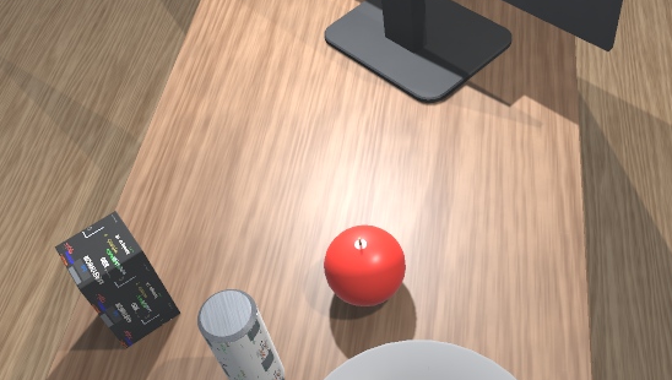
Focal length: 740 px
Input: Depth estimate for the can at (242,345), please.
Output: It's 0.623 metres away.
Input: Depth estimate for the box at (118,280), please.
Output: It's 0.702 metres away.
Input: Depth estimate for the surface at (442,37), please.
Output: It's 1.001 metres away.
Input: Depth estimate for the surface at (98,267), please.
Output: It's 0.691 metres away.
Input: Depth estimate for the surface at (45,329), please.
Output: It's 1.844 metres away.
